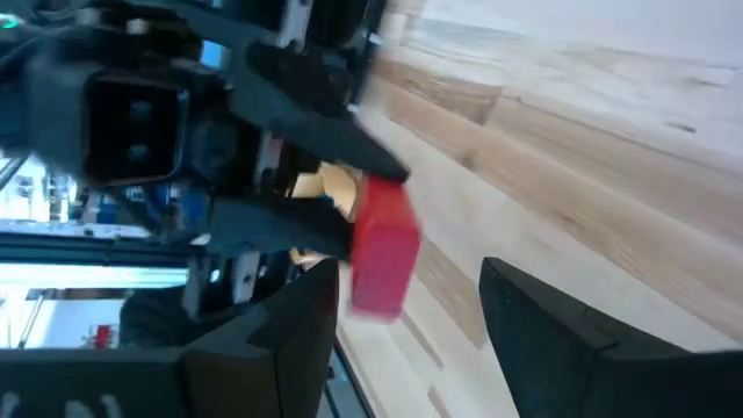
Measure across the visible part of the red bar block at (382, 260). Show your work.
True size ≈ 4.2 cm
Opposite edges: (373, 314), (396, 184)
Apparent size = sqrt((396 - 373)^2 + (314 - 184)^2) = 132 px
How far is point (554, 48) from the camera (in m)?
0.311
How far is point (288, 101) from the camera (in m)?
0.139
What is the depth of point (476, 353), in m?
0.344
